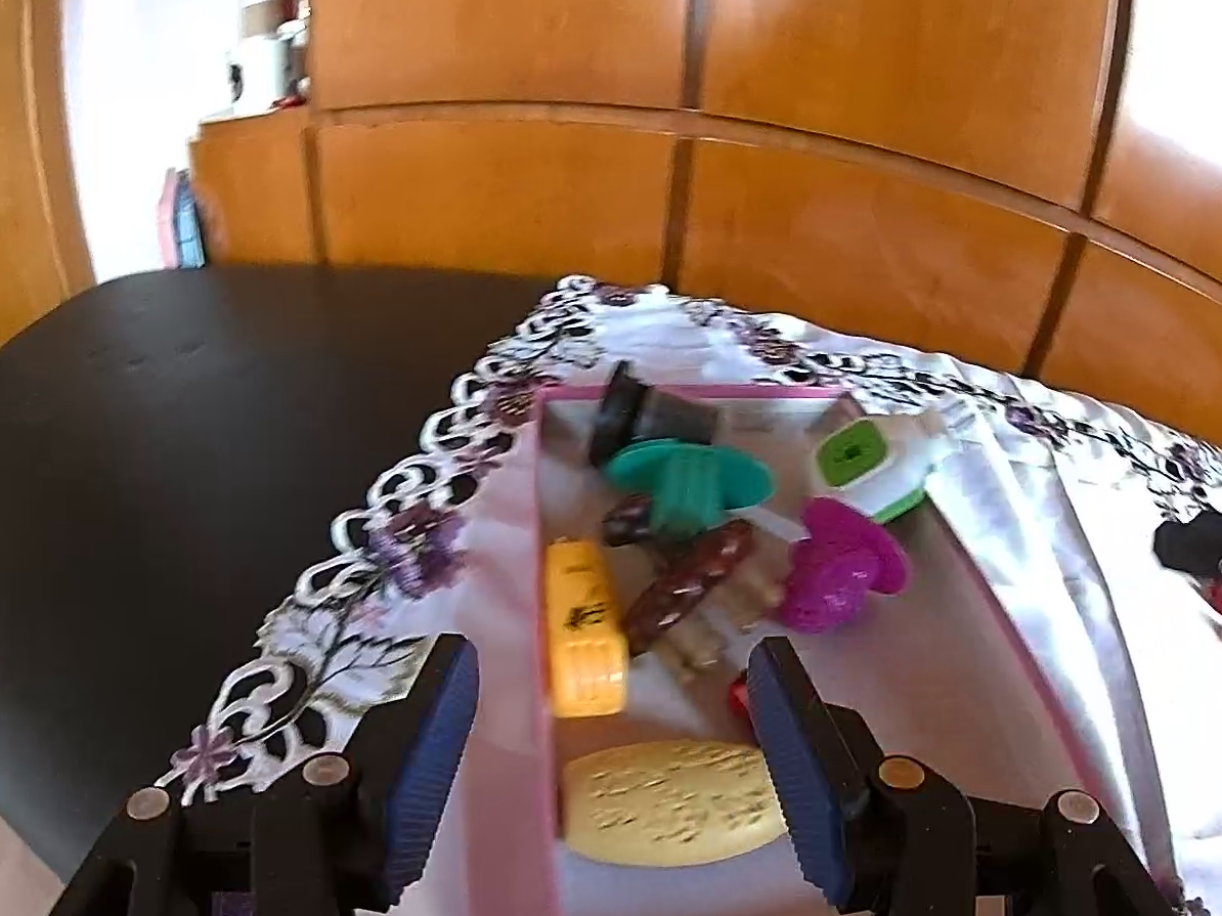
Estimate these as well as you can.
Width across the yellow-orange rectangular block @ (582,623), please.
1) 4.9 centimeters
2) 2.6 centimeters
2
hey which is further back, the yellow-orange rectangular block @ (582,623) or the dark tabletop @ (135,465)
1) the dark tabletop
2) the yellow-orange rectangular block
1
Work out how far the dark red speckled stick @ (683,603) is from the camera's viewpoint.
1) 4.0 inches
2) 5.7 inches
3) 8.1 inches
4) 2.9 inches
3
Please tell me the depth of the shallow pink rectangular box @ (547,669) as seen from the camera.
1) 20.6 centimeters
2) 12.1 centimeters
1
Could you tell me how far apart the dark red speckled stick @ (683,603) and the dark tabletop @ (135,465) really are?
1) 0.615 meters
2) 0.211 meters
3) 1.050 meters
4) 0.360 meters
4
